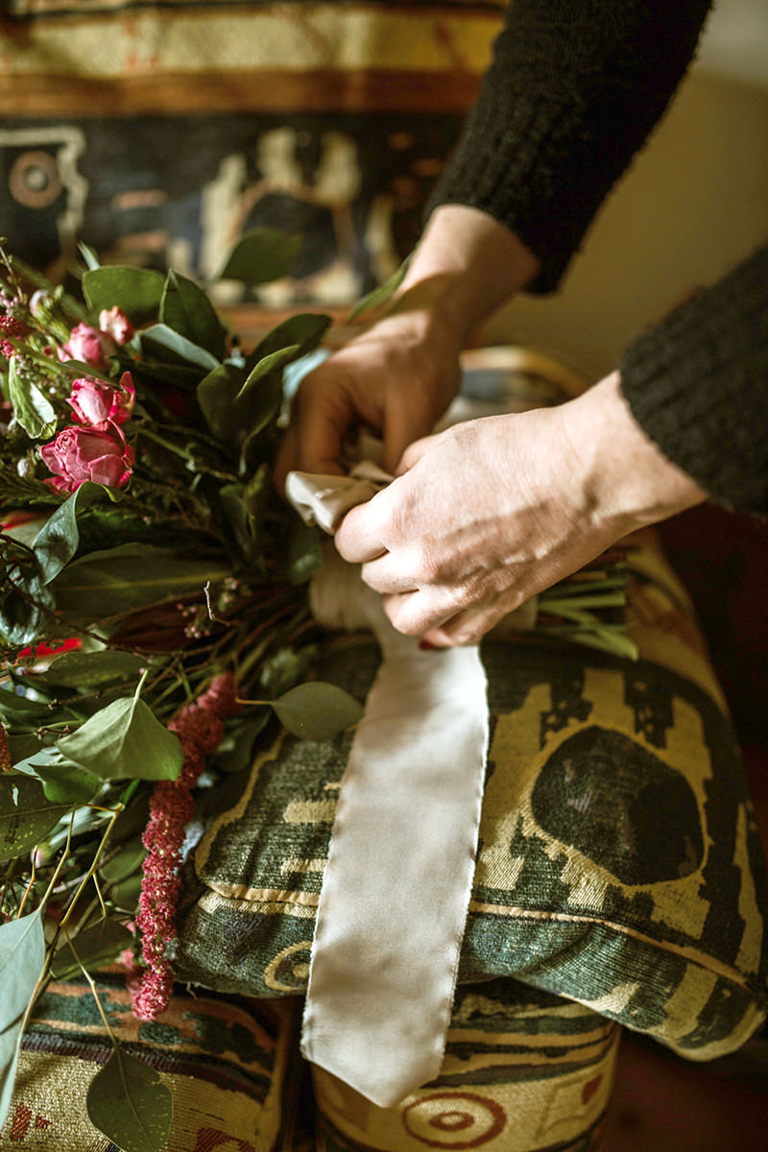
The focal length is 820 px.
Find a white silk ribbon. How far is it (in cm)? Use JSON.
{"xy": [393, 841], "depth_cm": 36.0}
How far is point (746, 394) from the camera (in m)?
0.271
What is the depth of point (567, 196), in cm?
49.6
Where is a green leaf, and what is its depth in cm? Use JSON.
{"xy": [131, 581], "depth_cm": 37.5}
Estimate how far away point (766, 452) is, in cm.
27.3
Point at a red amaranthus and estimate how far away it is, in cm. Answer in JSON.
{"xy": [169, 846], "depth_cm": 34.9}
